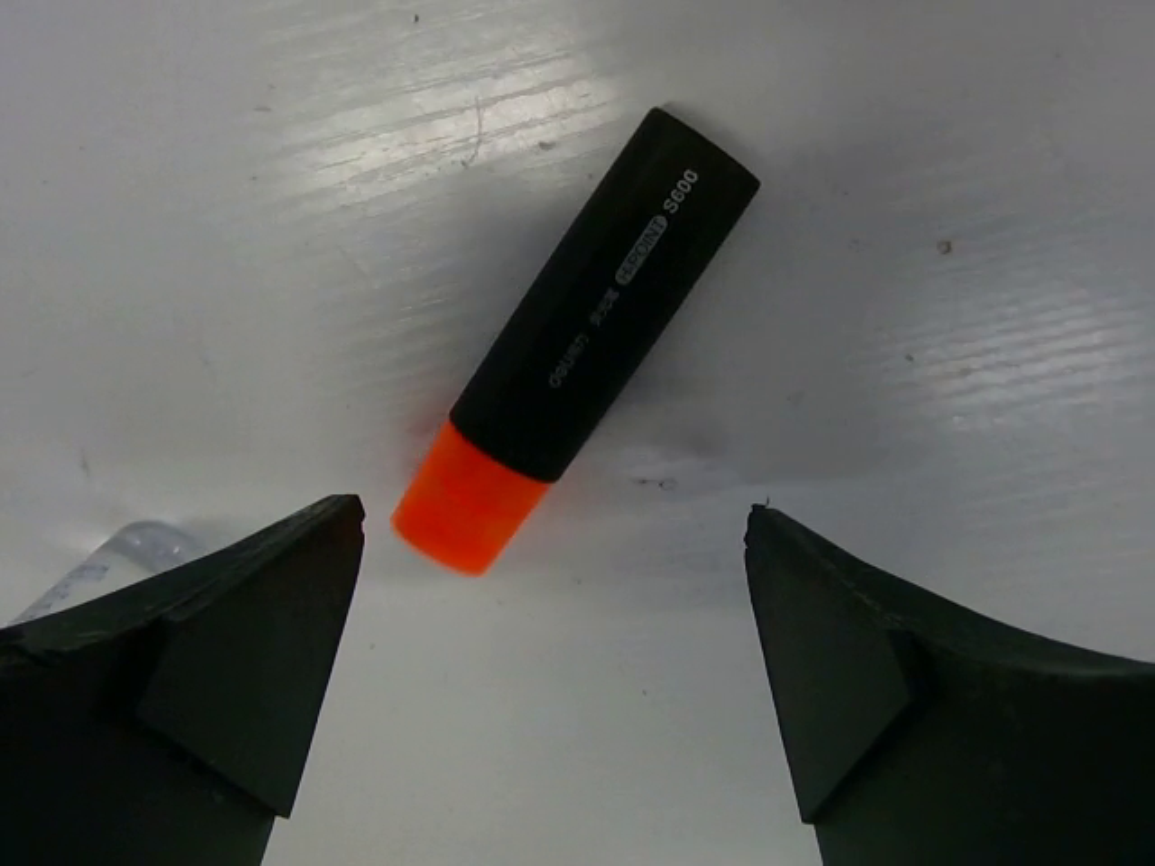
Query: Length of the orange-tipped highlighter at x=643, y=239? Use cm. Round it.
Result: approx. 10 centimetres
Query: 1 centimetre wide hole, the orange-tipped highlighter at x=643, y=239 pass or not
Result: no
